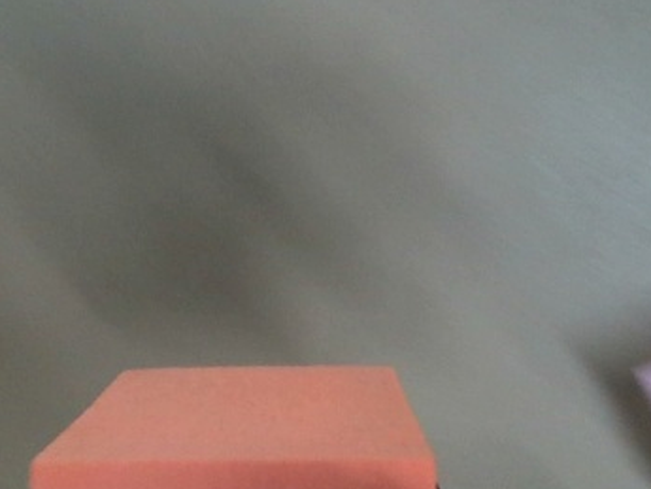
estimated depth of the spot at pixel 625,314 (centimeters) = 27.5
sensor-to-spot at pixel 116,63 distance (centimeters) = 28.5
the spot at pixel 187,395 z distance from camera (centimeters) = 14.2
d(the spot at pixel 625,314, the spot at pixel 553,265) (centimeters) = 3.2
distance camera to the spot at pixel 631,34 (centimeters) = 25.7
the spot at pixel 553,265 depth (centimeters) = 27.5
